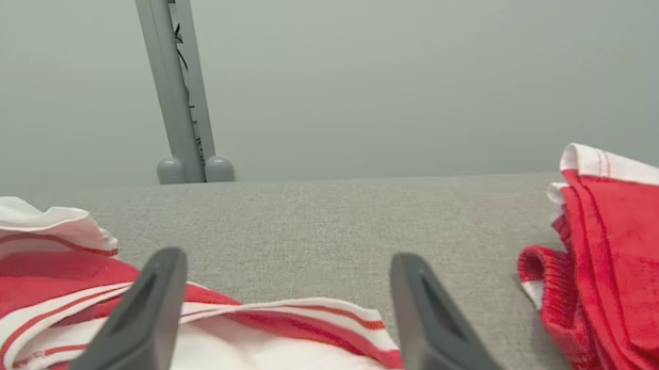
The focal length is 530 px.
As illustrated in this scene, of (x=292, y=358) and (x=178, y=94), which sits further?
(x=178, y=94)

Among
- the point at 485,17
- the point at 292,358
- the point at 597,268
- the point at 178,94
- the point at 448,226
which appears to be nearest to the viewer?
the point at 292,358

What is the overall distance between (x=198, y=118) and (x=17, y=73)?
9.61 inches

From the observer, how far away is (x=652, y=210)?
254mm

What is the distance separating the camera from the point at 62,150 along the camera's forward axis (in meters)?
0.722

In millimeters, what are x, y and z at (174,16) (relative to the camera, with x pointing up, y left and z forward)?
(205, 191, 639)

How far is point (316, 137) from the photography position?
27.68 inches

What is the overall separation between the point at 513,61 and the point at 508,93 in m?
0.039

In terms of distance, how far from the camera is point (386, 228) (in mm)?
342

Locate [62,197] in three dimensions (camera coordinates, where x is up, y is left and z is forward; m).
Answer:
(-0.010, 0.224, 0.417)

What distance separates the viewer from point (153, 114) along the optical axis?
2.270ft

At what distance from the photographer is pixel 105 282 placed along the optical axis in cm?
23.9

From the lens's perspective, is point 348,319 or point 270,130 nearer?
point 348,319

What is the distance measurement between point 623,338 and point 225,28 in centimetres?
55.3

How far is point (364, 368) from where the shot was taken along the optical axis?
0.196 m

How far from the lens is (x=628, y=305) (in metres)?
0.216

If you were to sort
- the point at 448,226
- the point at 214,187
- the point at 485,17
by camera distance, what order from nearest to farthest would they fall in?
the point at 448,226, the point at 214,187, the point at 485,17

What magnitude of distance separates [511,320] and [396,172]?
1.551 ft

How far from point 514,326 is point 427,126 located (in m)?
0.459

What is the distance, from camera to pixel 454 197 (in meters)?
0.382

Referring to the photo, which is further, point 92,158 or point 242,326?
point 92,158

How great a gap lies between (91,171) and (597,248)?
68.8cm

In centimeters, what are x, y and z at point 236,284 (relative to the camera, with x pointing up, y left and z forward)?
(-5.6, 5.4, 29.0)
